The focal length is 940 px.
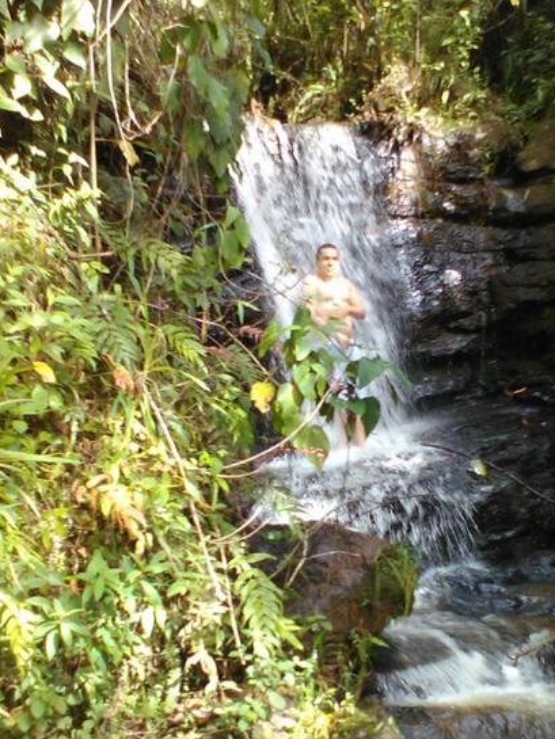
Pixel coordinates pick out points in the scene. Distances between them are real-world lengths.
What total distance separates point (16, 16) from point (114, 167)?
117 cm

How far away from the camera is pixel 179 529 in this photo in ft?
11.7

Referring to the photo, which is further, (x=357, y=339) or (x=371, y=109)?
(x=371, y=109)

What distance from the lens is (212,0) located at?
4208mm

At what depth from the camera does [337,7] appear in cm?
981

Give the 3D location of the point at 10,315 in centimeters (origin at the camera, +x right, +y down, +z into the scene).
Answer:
(-99, -20, 359)

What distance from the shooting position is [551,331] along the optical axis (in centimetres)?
762

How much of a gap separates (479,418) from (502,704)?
338 cm

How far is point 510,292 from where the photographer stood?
7.77 meters

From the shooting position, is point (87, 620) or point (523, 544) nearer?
point (87, 620)

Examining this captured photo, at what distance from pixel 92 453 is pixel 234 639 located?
914 mm

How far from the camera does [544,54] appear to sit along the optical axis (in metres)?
9.29

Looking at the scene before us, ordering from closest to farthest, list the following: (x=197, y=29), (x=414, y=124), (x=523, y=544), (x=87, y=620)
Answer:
(x=87, y=620) → (x=197, y=29) → (x=523, y=544) → (x=414, y=124)

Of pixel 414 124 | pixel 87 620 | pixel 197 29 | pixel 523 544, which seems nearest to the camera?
pixel 87 620

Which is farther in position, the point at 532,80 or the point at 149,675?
the point at 532,80

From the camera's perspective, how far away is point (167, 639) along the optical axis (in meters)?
3.56

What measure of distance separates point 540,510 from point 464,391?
5.22ft

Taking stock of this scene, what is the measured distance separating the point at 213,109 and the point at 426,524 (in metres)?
3.20

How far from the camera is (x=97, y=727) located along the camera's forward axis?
338 centimetres

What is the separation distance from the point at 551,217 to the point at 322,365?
467 cm

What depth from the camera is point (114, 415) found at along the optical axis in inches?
143

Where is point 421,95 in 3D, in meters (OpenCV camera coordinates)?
(1.40, -2.65, 9.25)

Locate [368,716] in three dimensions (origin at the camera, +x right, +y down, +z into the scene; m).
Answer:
(0.37, 1.44, 3.80)
